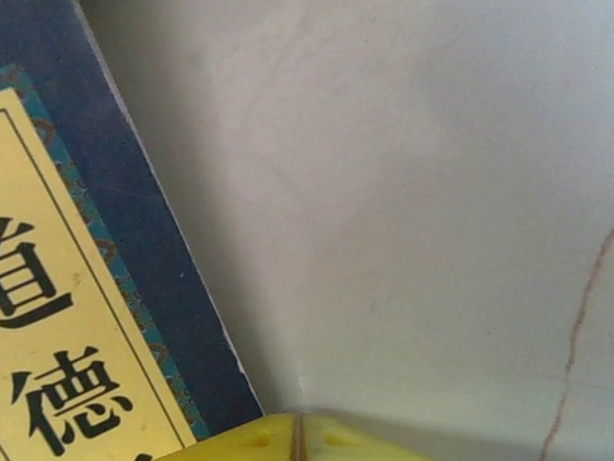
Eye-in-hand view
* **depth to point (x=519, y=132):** 6.6 cm.
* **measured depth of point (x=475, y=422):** 8.2 cm.
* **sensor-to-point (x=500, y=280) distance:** 7.3 cm.
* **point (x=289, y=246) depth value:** 8.3 cm.
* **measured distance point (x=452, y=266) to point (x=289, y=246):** 2.6 cm.
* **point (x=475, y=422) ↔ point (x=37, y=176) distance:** 7.8 cm.
